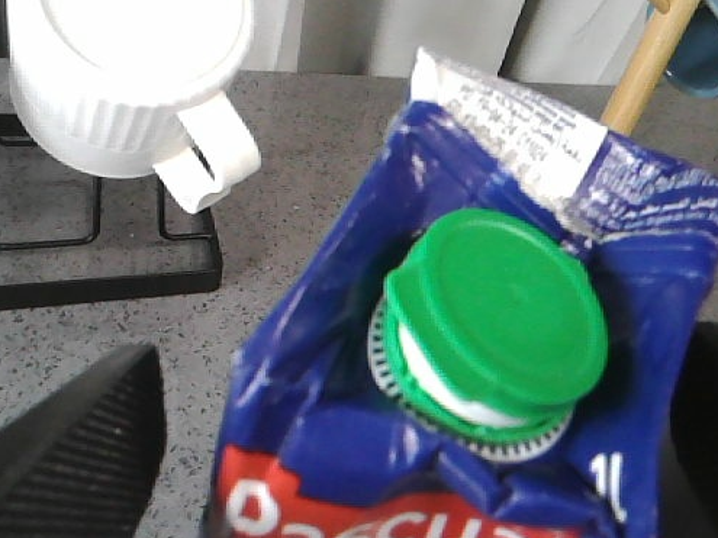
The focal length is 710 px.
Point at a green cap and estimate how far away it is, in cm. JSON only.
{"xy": [501, 313], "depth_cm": 9.3}
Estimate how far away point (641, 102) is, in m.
0.442
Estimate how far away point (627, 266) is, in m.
0.111
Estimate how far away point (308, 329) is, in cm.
9.0
